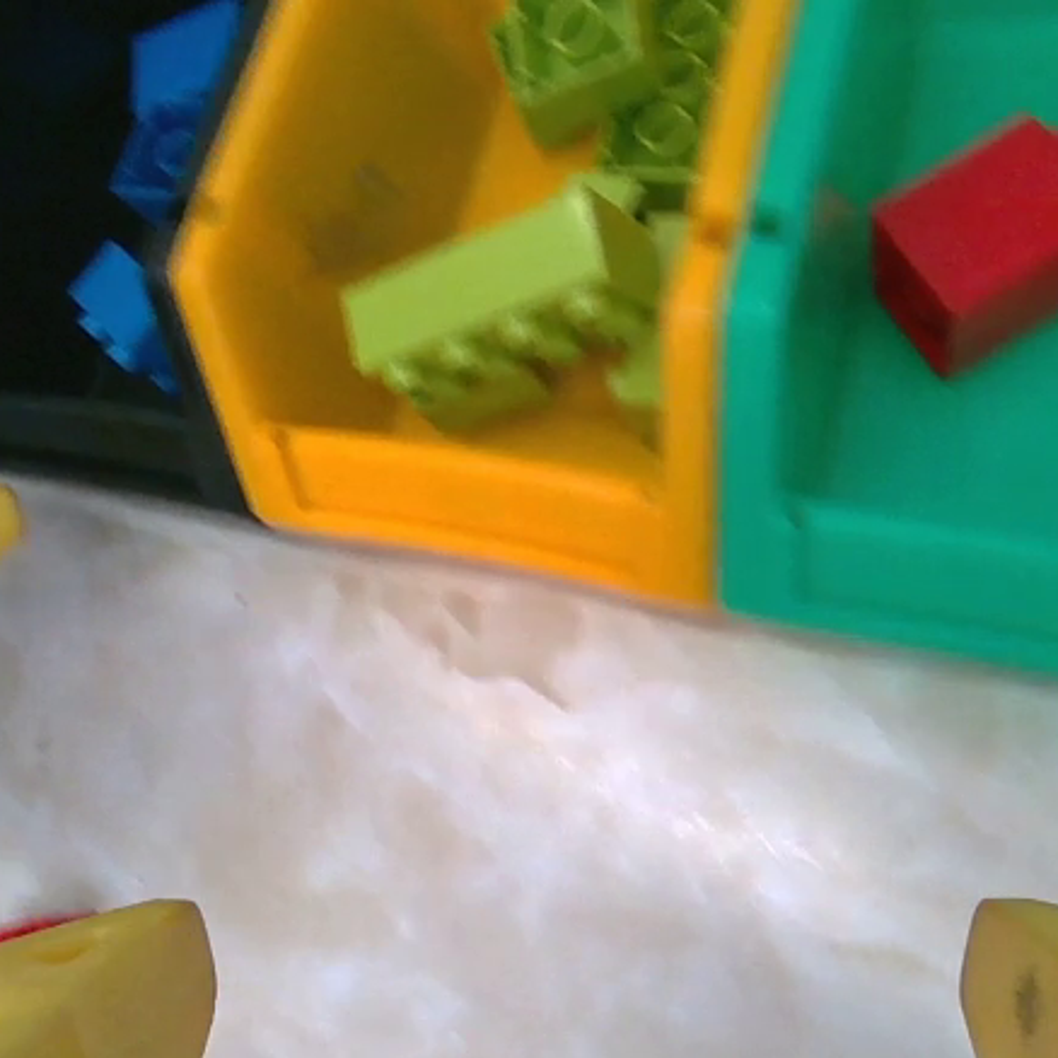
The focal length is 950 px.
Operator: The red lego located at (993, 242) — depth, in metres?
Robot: Roughly 0.191m from the viewpoint.
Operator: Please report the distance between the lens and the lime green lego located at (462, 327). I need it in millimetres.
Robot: I'd estimate 201mm.
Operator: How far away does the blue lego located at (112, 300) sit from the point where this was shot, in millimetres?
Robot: That's 254mm.
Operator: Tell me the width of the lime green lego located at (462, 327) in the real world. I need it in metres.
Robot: About 0.067m across.
